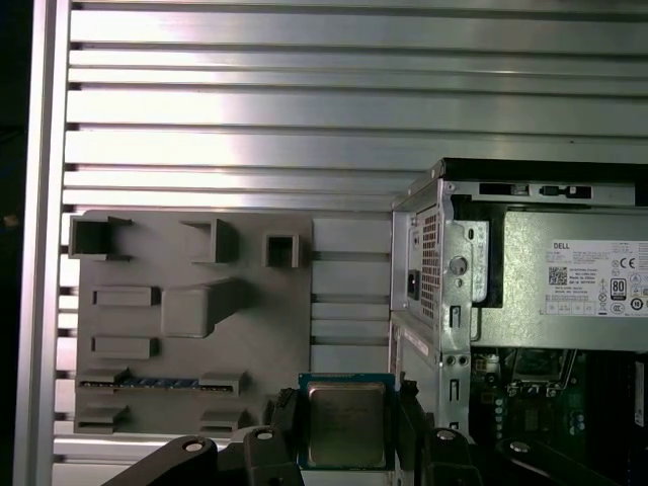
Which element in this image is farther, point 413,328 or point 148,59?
point 148,59

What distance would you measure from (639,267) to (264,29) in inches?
14.30

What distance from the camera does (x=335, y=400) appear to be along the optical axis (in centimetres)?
15.2

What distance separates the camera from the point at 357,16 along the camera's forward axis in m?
0.386

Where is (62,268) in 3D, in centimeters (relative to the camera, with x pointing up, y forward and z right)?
(-2.0, 38.5, -25.2)

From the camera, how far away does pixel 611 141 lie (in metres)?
0.381

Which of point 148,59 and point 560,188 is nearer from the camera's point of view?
point 560,188

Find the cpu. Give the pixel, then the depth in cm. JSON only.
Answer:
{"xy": [346, 423], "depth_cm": 15.1}

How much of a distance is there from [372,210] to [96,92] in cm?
29.3

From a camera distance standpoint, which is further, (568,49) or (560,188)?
(568,49)

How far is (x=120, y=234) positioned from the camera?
37.9 cm

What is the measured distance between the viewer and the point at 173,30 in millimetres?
389

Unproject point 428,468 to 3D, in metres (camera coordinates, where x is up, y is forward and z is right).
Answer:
(-0.052, 0.094, 0.025)

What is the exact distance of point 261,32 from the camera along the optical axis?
38.7cm

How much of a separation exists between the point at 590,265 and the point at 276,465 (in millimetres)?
209

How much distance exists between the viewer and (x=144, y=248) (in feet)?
1.240

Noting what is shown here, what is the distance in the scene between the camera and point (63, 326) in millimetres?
383

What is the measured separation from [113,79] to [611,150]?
487 mm
